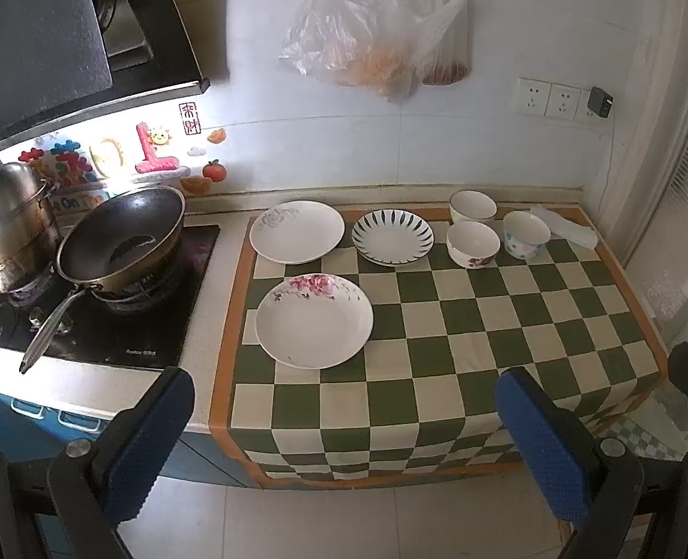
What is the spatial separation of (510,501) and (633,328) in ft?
2.758

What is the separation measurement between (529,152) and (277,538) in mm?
1433

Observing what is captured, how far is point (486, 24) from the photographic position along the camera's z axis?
599 mm

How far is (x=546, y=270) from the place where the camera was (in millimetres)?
761

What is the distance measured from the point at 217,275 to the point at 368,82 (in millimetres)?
511

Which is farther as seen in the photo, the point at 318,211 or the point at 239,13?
the point at 318,211

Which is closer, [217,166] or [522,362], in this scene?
[522,362]

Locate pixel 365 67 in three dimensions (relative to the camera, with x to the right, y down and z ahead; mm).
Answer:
(37, -368, 570)

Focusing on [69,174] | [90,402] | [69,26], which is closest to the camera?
[69,26]

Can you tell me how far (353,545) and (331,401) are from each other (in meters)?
0.842

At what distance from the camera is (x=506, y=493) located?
3.640ft

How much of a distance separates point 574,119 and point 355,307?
0.730 m

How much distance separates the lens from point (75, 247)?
68.1 cm

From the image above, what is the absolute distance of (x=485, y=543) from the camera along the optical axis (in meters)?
0.991

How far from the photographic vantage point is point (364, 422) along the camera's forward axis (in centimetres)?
56.0

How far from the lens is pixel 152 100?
2.017 feet

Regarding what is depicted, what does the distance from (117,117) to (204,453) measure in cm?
81.4

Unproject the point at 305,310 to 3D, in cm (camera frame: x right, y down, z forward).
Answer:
(-7.4, 6.1, 71.4)

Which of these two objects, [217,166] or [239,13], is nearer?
[239,13]

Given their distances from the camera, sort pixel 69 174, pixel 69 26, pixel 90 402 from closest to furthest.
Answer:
1. pixel 69 26
2. pixel 90 402
3. pixel 69 174

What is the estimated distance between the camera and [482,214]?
0.823 metres

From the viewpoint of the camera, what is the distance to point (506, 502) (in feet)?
3.564

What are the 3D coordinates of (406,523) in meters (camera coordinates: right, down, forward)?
(0.215, 0.853, 1.077)
